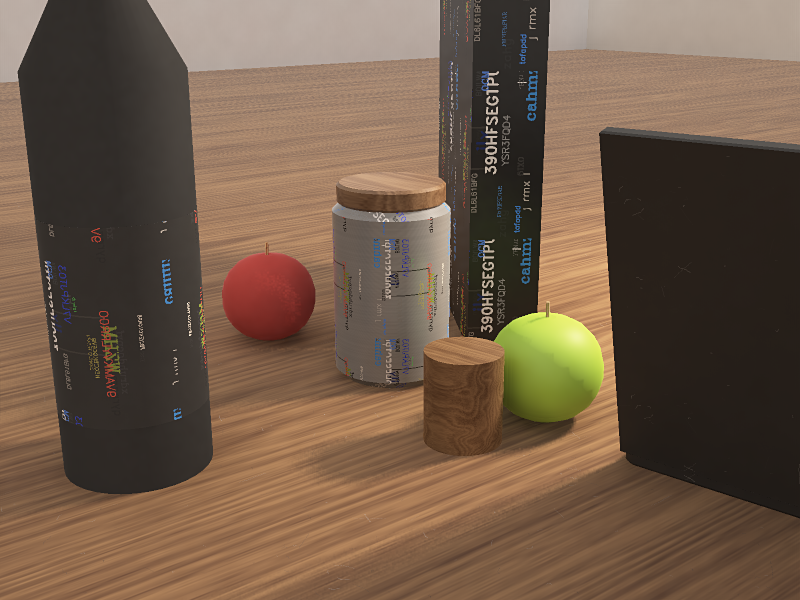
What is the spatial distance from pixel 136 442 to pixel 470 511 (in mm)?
190

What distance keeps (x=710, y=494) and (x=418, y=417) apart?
19.5 cm

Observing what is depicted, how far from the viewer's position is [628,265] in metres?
0.524

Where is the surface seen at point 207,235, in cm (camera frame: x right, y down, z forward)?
(-22.4, -7.5, 114.7)

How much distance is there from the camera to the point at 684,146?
0.471m

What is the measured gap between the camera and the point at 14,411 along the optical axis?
0.670 metres

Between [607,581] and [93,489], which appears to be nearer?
[607,581]

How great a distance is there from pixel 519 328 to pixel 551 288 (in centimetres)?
31.6

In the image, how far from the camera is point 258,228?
3.871 feet

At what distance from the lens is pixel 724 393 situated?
524 millimetres

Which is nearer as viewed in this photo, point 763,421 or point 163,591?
point 163,591

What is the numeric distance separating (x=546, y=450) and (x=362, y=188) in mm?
215

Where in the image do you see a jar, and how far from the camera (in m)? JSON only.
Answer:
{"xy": [389, 275], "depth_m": 0.676}

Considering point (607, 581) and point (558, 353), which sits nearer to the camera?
point (607, 581)

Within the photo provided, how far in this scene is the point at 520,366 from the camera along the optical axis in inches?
24.35

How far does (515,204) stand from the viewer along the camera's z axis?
75.3 cm

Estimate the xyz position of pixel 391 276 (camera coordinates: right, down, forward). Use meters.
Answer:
(-0.006, -0.016, 0.676)

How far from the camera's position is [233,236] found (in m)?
1.142
